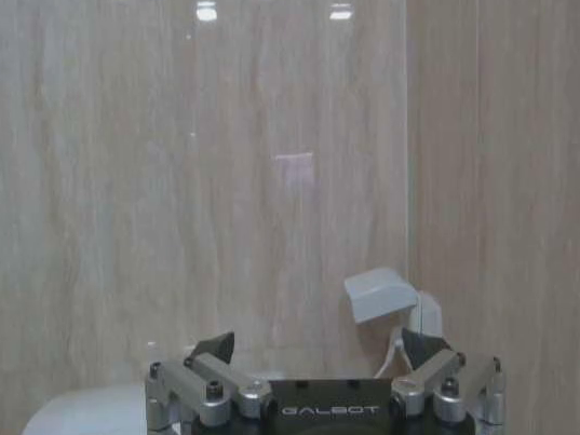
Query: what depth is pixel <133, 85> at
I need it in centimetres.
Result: ~69.0cm
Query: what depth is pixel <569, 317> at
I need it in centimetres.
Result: ~34.3cm
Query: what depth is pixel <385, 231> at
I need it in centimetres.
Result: ~70.9cm
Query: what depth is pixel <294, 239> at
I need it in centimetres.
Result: ~70.3cm
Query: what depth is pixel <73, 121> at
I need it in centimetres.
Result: ~68.2cm
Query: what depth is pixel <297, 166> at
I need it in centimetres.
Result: ~70.4cm
